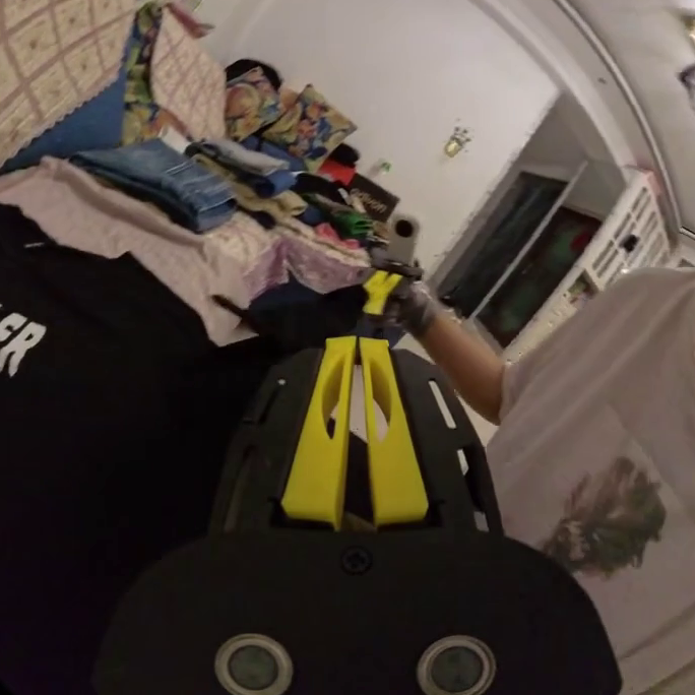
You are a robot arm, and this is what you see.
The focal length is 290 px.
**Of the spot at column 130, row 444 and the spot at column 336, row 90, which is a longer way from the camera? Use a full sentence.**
Between the spot at column 130, row 444 and the spot at column 336, row 90, the object deeper in the scene is the spot at column 336, row 90.

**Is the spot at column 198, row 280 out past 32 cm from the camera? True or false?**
True.

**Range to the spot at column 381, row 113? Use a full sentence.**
From the lens, the spot at column 381, row 113 is about 249 cm away.

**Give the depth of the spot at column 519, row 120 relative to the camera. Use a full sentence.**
In this image, the depth of the spot at column 519, row 120 is roughly 252 cm.

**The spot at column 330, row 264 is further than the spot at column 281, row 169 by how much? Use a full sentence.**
The camera's distance to the spot at column 330, row 264 is greater than its distance to the spot at column 281, row 169 by 32 cm.

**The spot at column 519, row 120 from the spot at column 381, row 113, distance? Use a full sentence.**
The 3D distance between the spot at column 519, row 120 and the spot at column 381, row 113 comes to 186 cm.

